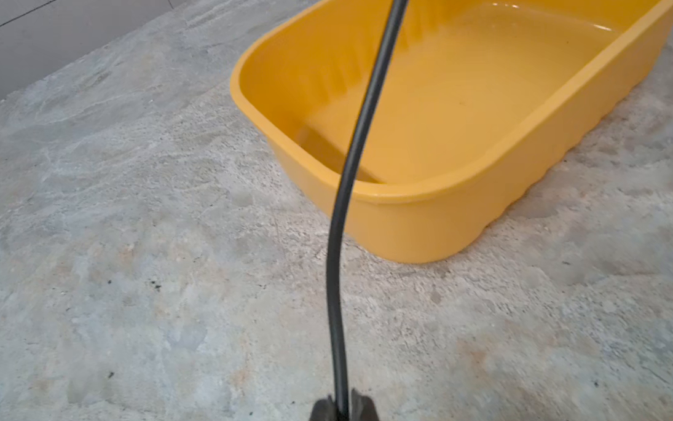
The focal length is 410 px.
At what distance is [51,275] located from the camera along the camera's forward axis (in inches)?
10.24

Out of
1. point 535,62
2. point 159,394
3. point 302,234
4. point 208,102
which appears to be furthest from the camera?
point 208,102

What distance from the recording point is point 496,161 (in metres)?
0.145

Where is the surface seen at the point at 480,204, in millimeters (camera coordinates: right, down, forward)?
(59, -2, 170)

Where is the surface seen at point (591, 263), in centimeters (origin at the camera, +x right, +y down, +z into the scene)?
(11.3, 2.2, 18.3)

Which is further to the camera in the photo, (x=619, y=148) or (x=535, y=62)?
(x=535, y=62)

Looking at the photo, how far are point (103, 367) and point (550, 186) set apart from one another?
0.241m

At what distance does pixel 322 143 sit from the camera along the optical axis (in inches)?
10.58

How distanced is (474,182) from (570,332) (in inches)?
2.87

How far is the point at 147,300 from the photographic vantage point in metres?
0.230

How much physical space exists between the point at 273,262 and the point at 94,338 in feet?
0.325

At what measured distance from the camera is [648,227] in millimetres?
186

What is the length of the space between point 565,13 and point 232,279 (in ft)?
0.907

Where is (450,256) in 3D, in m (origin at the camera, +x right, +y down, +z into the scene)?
(0.056, 0.021, 0.201)

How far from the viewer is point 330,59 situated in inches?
10.71

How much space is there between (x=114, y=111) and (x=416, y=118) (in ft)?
0.881

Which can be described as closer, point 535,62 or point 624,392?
point 624,392

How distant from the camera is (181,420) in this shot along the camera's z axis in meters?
0.186

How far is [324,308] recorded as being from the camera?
20.2 cm

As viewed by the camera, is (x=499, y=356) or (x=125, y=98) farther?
(x=125, y=98)

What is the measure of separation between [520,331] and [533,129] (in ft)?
0.258

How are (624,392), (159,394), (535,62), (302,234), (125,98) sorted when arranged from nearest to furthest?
1. (624,392)
2. (159,394)
3. (302,234)
4. (535,62)
5. (125,98)

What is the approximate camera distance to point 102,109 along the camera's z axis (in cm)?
37.2
